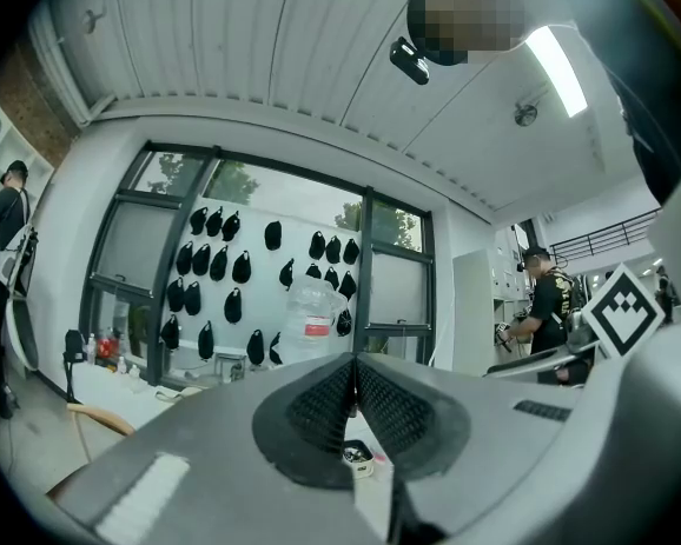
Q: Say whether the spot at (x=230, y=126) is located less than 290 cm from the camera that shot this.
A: yes
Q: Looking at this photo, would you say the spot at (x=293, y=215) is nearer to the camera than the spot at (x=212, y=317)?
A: no
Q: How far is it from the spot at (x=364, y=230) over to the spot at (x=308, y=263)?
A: They're about 65 cm apart.
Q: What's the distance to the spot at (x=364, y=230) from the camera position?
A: Its depth is about 172 cm.
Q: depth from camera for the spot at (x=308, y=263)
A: Approximately 156 cm.
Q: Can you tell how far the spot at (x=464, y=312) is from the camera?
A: Around 149 cm.
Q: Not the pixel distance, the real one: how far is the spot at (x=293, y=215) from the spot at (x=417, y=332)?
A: About 172 cm apart.
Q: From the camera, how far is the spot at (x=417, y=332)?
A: The spot at (x=417, y=332) sits about 175 cm away.
